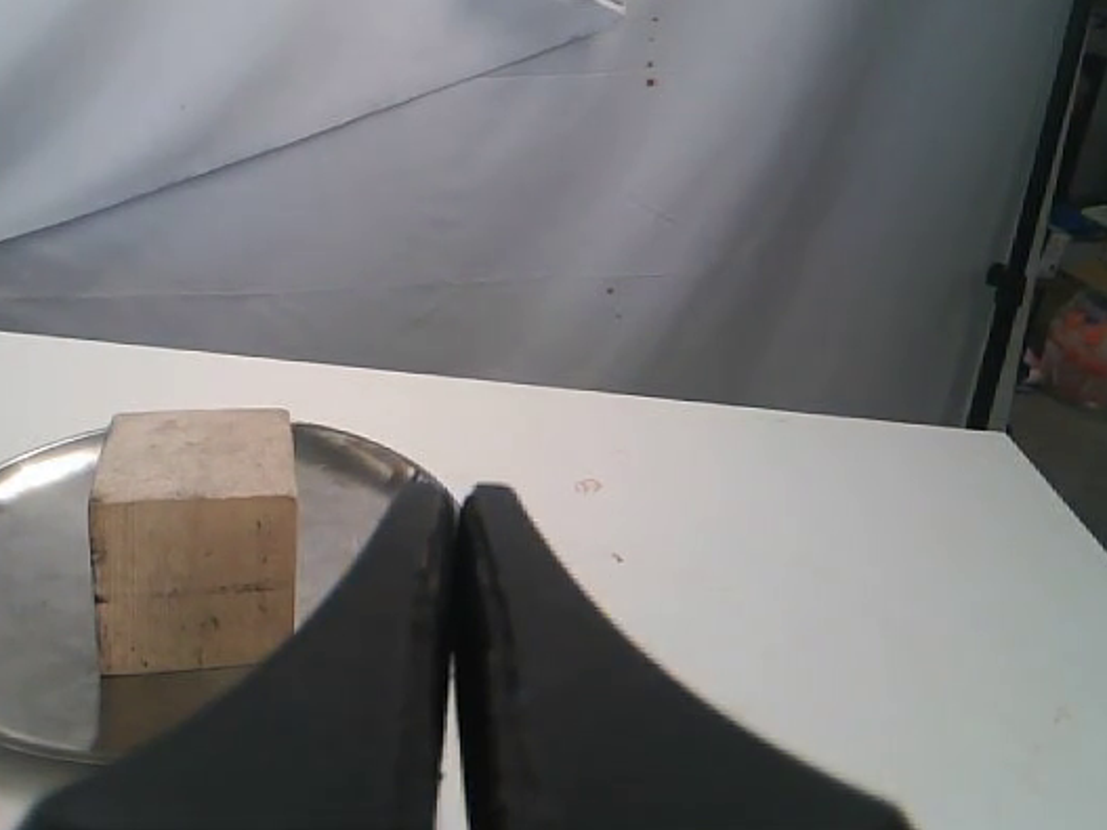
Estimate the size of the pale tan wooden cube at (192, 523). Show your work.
True size ≈ 10.7 cm
Endpoints: (189, 413), (197, 669)
Apparent size = √((197 − 189)² + (669 − 413)²) = 256 px
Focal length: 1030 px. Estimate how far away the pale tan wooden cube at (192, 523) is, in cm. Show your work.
Distance from the camera = focal length × true size ÷ apparent size = 1030 × 10.7 ÷ 256 = 43.1 cm
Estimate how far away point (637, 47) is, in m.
1.147
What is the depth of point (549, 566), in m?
0.095
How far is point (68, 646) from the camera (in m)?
0.436
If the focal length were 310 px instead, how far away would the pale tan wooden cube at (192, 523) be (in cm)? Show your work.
Distance from the camera = focal length × true size ÷ apparent size = 310 × 10.7 ÷ 256 = 13.0 cm
